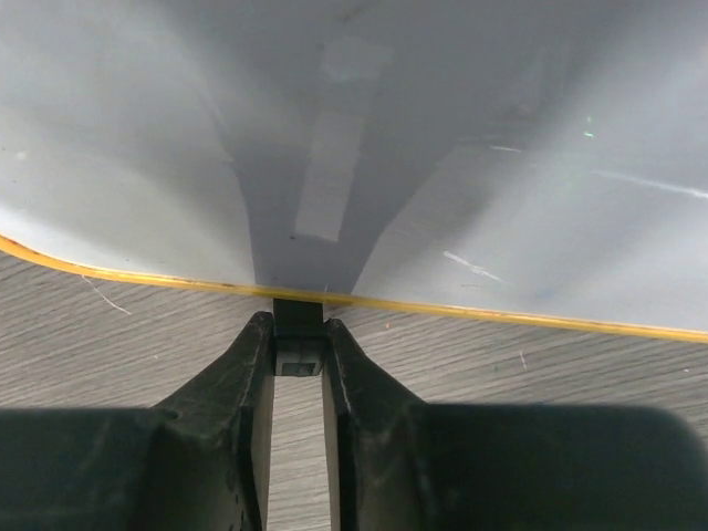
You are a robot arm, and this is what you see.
Q: Which is closer: pixel x=472, y=289, pixel x=642, y=147?
A: Pixel x=642, y=147.
Q: camera to pixel x=101, y=402 distance pls
Roughly is fine. Write numbers in words.
A: Seven inches.
Q: Camera-to-pixel x=455, y=287 range? Roughly is fine. Write numbers in words.
A: Six inches.
Q: Can you measure pixel x=572, y=346 to pixel x=455, y=287? Roughly is fine. Write numbers in words.
A: Two inches.
Q: What's the spatial distance between pixel x=642, y=147 and pixel x=472, y=289? Roughly is fine. Write numbers in words.
A: Two inches.
Q: How far does the camera sit from pixel x=187, y=246? Roughly is fine. Write numbers in words.
A: Six inches.
Q: Distance from camera to pixel x=572, y=346: does it exceed 10 inches? (Y/N)
A: N.
